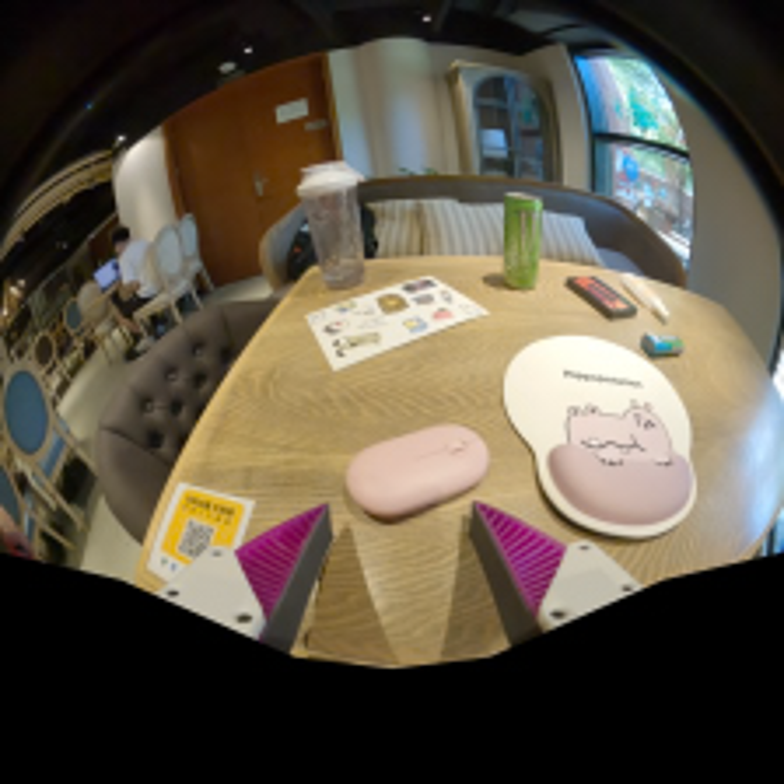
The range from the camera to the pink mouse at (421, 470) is 21.4cm.
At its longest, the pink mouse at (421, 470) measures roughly 10.4cm.
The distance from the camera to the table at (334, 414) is 28.6cm.
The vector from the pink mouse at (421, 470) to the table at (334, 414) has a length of 11.1cm.
